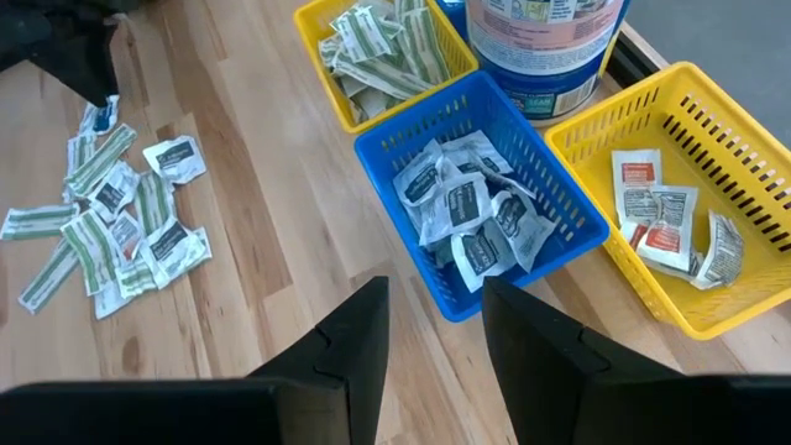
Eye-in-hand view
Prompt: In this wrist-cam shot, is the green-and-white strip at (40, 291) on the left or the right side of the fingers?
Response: left

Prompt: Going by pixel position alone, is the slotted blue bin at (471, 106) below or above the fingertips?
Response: above

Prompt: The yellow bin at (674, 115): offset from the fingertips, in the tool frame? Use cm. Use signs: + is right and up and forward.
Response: (+18.9, +2.7, +20.5)

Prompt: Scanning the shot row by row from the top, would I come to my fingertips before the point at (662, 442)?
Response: yes

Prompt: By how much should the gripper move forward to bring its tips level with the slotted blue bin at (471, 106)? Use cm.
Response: 23.1

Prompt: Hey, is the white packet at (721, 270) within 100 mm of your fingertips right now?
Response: no

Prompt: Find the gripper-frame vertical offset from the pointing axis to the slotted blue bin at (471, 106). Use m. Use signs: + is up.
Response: +0.030

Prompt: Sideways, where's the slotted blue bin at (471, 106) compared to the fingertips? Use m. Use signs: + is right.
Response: +0.043

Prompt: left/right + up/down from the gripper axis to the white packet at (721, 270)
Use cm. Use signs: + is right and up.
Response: (+19.7, -6.4)

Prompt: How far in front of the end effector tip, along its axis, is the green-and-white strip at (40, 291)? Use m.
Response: 0.231

